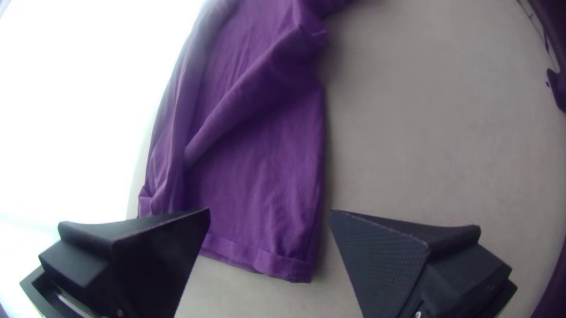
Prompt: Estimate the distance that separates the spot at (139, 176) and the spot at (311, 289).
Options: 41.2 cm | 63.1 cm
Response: 41.2 cm

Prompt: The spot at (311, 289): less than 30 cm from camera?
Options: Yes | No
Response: Yes

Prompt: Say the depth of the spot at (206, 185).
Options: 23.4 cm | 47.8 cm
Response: 23.4 cm

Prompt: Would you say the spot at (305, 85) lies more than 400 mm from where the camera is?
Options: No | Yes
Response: No

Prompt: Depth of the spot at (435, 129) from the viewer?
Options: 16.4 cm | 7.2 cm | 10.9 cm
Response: 10.9 cm

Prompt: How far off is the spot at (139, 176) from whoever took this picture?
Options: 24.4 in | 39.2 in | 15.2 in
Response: 15.2 in

